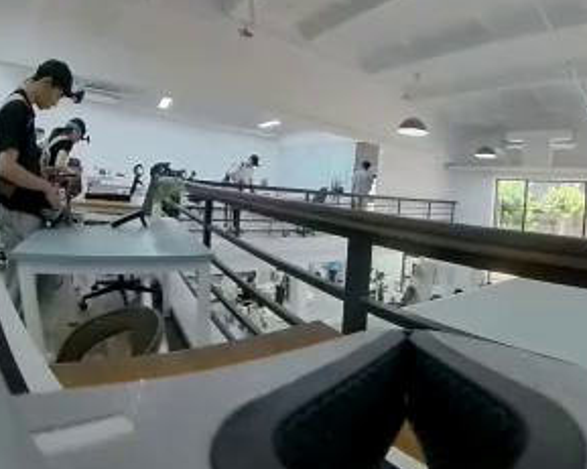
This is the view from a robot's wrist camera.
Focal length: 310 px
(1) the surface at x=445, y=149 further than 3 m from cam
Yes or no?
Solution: yes
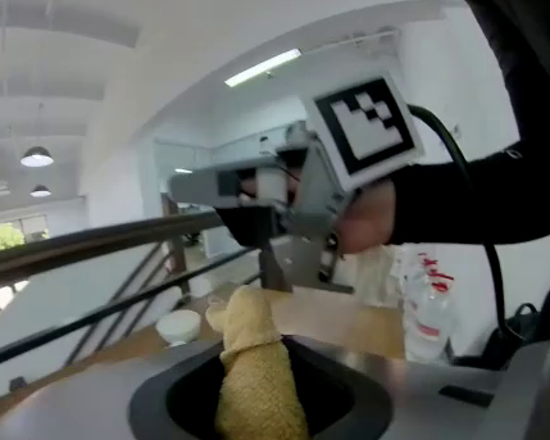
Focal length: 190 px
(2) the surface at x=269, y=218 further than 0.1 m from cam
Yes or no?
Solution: yes
